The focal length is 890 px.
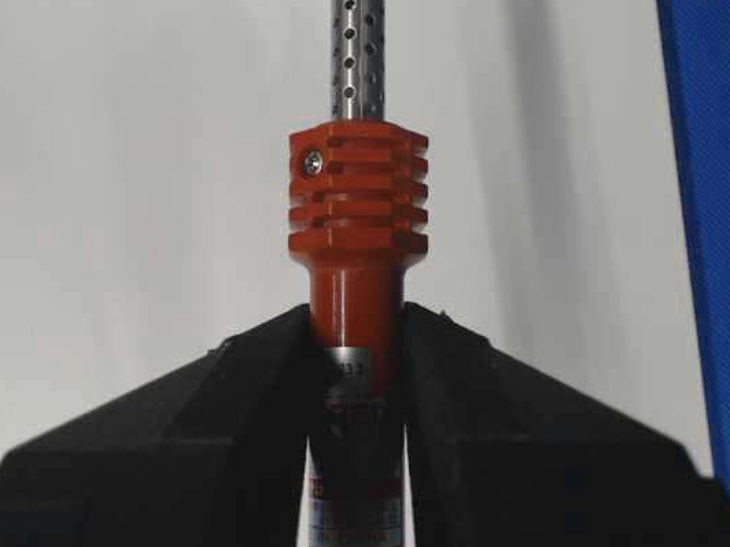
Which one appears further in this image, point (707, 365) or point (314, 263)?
point (707, 365)

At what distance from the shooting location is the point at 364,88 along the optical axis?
15.5 cm

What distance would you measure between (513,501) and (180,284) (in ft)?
0.554

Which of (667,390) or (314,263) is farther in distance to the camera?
(667,390)

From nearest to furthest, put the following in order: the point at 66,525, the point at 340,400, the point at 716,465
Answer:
the point at 66,525
the point at 340,400
the point at 716,465

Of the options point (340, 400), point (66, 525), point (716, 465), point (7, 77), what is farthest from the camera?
point (716, 465)

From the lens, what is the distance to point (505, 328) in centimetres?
24.1

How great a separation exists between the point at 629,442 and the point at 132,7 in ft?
0.622

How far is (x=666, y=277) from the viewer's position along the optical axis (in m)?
0.247

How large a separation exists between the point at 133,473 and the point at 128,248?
161 millimetres

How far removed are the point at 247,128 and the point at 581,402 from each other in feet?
0.514

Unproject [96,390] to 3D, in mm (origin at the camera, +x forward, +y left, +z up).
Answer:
(227, 69, -30)

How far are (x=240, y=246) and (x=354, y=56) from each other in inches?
3.46

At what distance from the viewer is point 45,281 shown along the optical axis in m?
0.225

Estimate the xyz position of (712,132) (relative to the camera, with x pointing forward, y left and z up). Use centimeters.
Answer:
(26.1, -10.1, 4.1)

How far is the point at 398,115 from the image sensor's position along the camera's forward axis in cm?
23.8

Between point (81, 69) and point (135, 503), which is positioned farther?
point (81, 69)

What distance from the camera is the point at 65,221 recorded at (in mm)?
226

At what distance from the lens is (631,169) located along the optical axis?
246 mm

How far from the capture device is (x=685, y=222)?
26.0 cm

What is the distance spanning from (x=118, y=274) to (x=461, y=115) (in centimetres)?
9.9

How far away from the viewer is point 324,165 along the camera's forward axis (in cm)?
14.7

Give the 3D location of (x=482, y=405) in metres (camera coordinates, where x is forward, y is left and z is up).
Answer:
(0.092, -0.012, -0.014)
